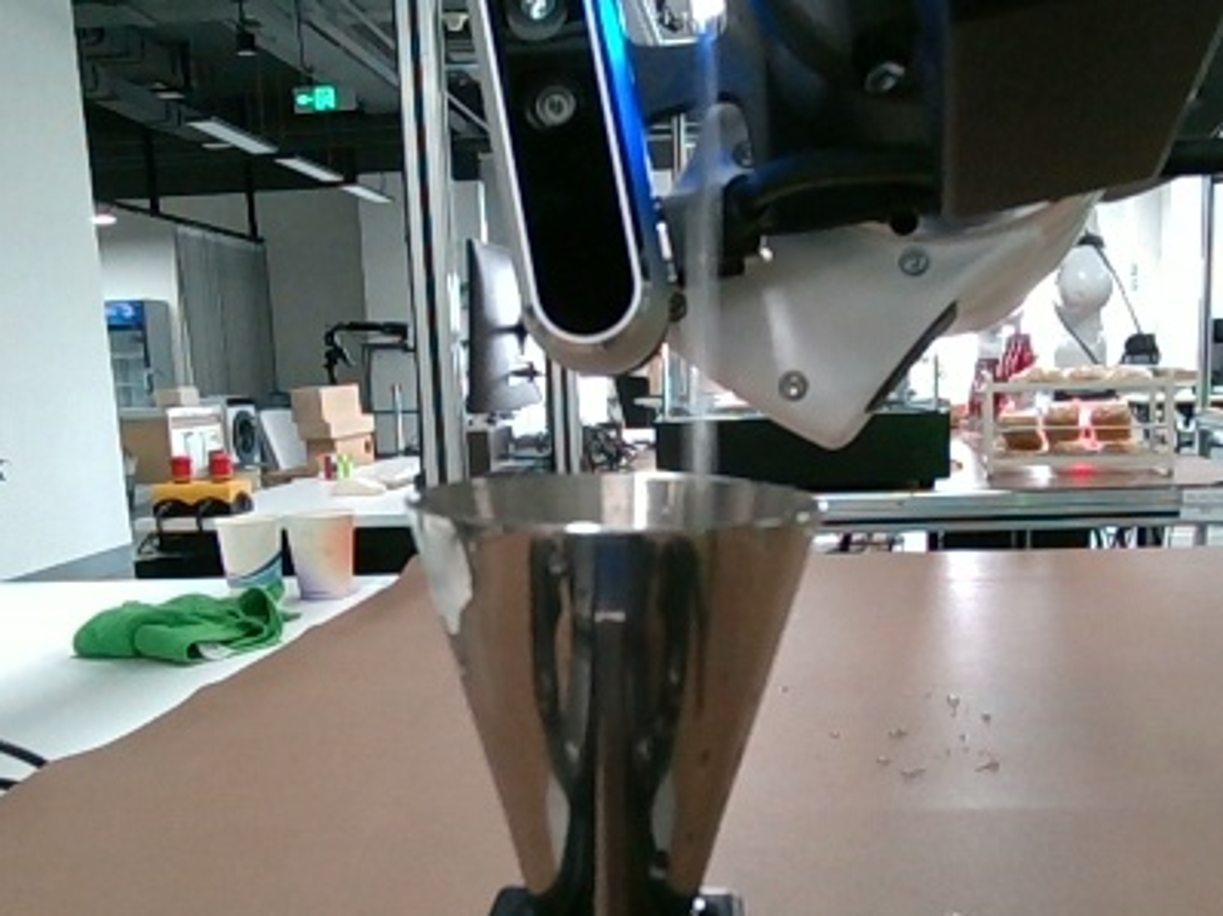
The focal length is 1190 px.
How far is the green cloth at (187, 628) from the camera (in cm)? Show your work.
True size ≈ 16.9 cm
Opposite edges: (74, 640), (284, 619)
Apparent size = sqrt((284 - 74)^2 + (640 - 619)^2) = 211 px
Distance = focal length * true size / apparent size = 1190 * 16.9 / 211 = 95.3 cm
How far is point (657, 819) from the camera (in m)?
0.13
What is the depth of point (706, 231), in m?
0.22
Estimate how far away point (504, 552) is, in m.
0.12
